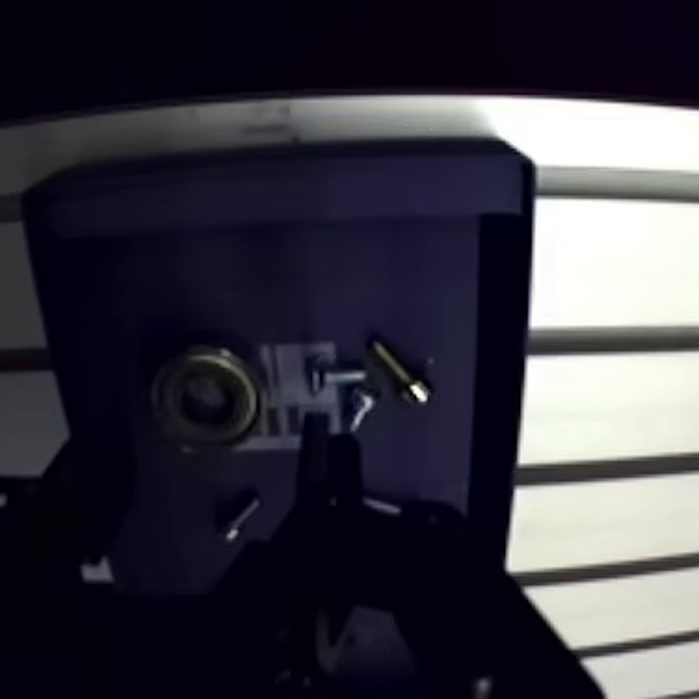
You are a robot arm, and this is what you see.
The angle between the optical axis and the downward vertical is 25°.
